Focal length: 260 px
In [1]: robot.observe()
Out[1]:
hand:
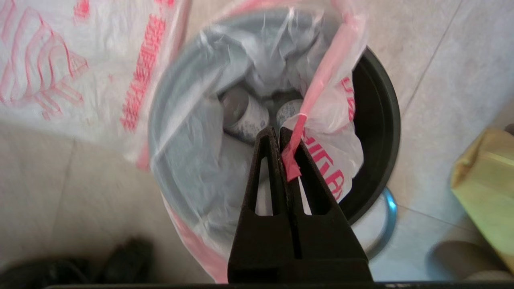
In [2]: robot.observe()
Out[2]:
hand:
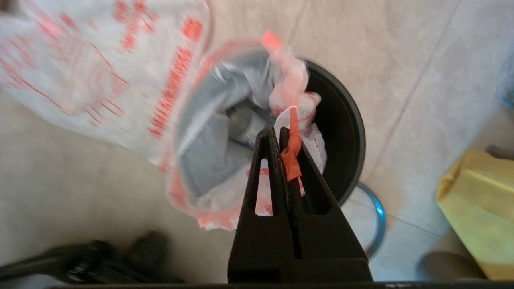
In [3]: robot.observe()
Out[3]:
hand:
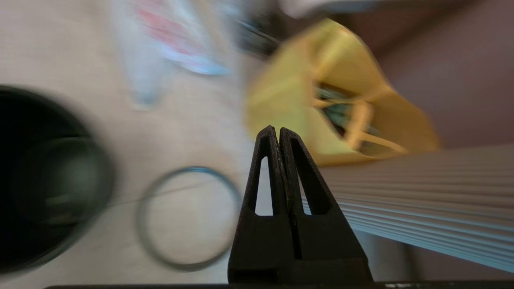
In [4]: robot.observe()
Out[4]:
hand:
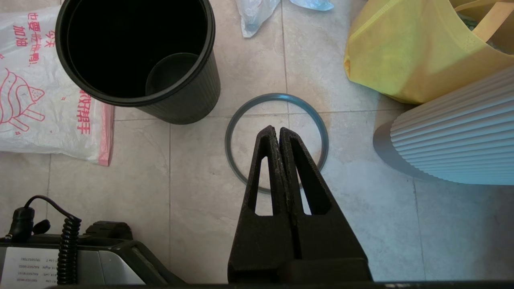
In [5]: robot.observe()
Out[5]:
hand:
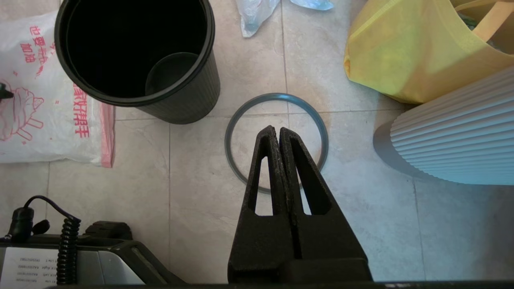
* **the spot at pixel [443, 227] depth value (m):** 0.63
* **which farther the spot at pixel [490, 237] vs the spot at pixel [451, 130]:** spot at pixel [490, 237]
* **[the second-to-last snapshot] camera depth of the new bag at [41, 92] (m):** 0.61
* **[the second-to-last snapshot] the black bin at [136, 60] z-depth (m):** 0.61
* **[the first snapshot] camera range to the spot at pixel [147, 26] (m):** 0.46
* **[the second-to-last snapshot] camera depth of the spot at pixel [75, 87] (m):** 0.64
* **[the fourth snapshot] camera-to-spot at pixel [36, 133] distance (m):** 0.60
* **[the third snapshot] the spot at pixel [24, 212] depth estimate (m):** 0.53
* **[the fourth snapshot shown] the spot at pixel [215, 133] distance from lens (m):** 0.67
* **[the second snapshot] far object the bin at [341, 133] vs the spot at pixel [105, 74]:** spot at pixel [105, 74]
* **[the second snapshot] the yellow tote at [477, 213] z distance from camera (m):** 0.52
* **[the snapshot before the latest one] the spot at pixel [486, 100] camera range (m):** 0.32
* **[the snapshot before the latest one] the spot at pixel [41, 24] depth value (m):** 0.62
